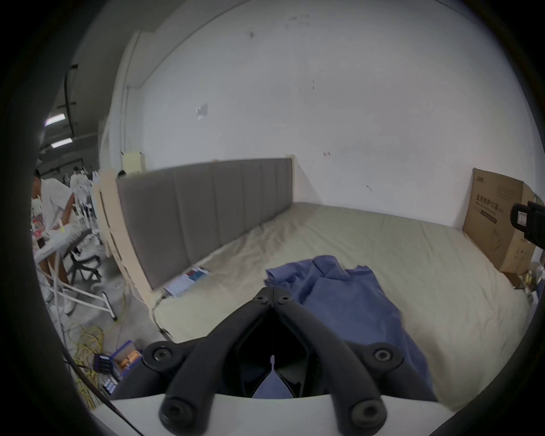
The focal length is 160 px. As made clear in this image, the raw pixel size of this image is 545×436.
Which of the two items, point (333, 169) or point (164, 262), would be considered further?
point (333, 169)

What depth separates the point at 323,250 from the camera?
61.1 centimetres

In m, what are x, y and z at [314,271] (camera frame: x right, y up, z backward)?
(0.125, -0.159, -0.452)

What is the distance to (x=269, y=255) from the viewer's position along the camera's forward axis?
59.2 centimetres

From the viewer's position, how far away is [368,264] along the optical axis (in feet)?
1.645

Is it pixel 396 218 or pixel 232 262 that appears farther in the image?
pixel 396 218

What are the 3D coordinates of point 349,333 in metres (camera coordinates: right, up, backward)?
(0.171, -0.255, -0.271)

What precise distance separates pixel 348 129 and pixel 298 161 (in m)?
0.465

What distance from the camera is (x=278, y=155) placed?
1279mm

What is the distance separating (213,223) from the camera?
593mm

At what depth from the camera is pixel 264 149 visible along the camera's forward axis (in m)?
1.319

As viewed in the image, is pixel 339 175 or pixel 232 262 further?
pixel 339 175

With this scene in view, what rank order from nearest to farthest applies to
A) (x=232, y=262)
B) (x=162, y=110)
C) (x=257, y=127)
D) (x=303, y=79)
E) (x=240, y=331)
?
(x=240, y=331)
(x=232, y=262)
(x=303, y=79)
(x=257, y=127)
(x=162, y=110)

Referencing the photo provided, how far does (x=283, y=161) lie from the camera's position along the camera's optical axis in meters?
1.047

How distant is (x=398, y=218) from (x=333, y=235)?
62.6 centimetres

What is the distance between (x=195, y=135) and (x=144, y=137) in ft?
6.218

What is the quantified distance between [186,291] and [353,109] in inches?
54.36

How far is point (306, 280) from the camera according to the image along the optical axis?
1.368 ft

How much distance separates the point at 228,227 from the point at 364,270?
552 millimetres

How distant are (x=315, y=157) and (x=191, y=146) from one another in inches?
60.56

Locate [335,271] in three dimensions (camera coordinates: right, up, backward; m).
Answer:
(0.188, -0.157, -0.441)

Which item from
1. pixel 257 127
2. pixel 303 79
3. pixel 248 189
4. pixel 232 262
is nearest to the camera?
pixel 232 262

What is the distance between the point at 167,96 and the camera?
1.698m
